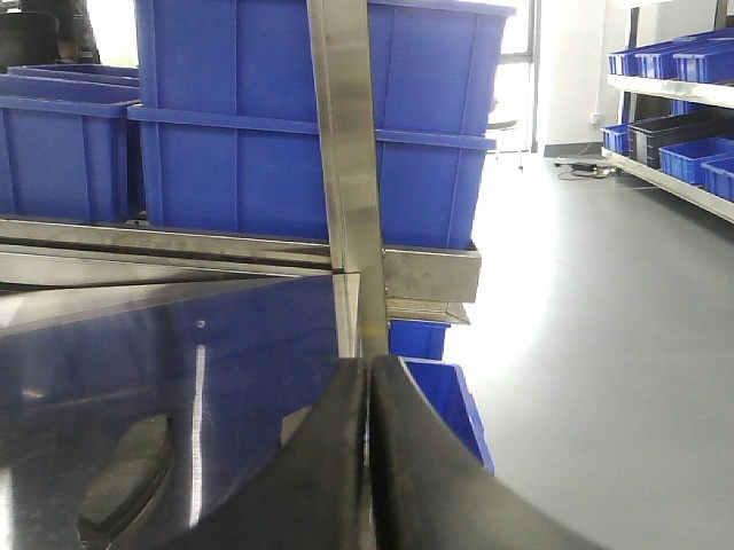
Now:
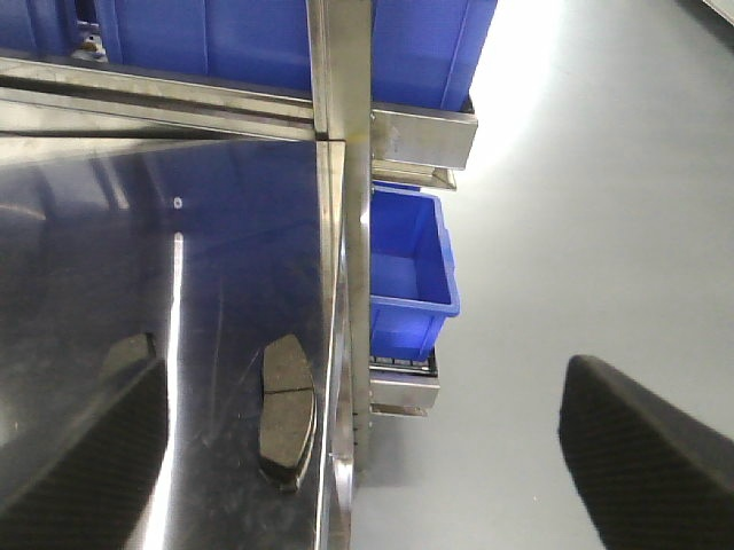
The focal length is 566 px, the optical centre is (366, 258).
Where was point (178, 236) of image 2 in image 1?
[200, 347]
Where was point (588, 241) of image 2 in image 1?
[625, 419]
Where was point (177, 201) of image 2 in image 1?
[200, 322]
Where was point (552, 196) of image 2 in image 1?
[577, 376]
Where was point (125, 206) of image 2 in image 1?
[153, 329]
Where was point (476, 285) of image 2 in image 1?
[512, 471]
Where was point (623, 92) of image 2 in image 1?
[628, 279]
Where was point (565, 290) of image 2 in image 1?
[610, 472]
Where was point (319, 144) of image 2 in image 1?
[335, 276]
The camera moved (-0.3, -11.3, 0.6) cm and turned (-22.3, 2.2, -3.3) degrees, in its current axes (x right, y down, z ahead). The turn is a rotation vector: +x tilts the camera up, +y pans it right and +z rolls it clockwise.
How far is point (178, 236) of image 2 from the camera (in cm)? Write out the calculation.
In image 1: (200, 347)
Lens distortion: small
Corrected for the turn = (200, 347) rotated by (22.3, -2.2, 3.3) degrees = (174, 112)
Parallax in y = 112 - 236 = -124 px
Pixels from centre = 112 - 258 = -146 px
Depth = (focal length * move down - pixels from centre * move ahead) / parallax = (566 * (-11.3) - (-146) * 0.6) / (-124) = (-6395.8 - (-87.6)) / (-124) = -6308.2 / (-124) = 50.9 cm
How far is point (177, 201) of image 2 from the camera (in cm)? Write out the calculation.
In image 1: (200, 322)
Lens distortion: small
Corrected for the turn = (200, 322) rotated by (22.3, -2.2, 3.3) degrees = (172, 86)
Parallax in y = 86 - 201 = -115 px
Pixels from centre = 86 - 258 = -172 px
Depth = (focal length * move down - pixels from centre * move ahead) / parallax = (566 * (-11.3) - (-172) * 0.6) / (-115) = (-6395.8 - (-103.2)) / (-115) = -6292.6 / (-115) = 54.7 cm
